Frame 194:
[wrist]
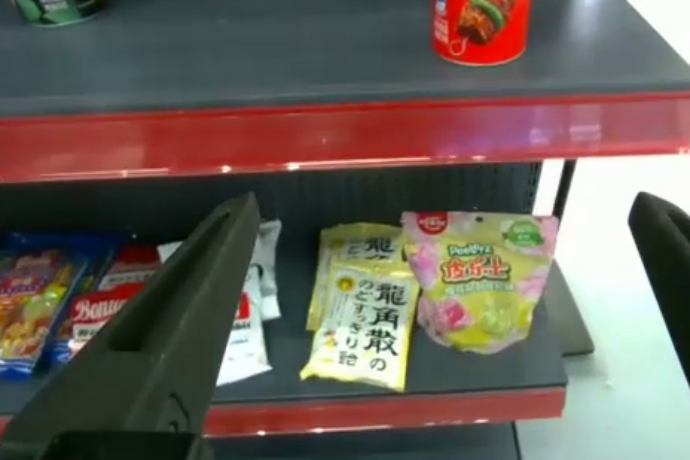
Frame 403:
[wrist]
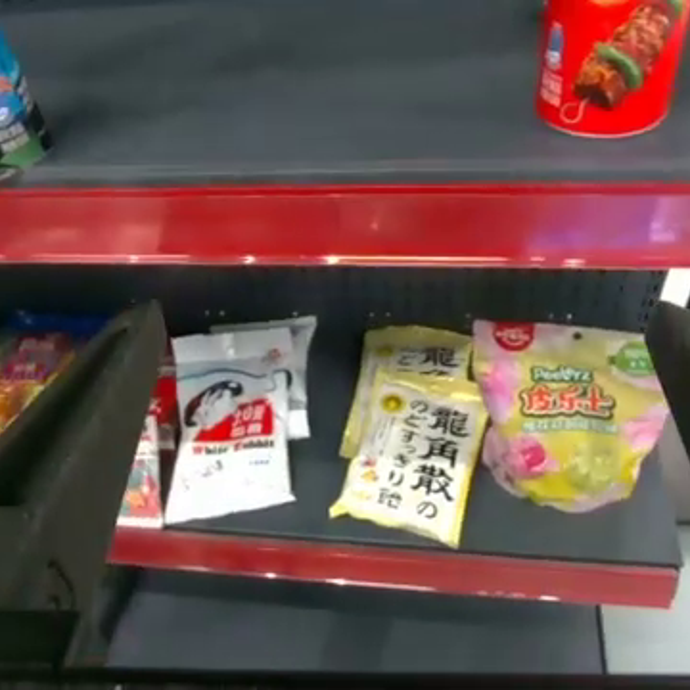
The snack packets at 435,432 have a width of 0.118 m.
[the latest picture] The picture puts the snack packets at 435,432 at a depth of 0.680 m.
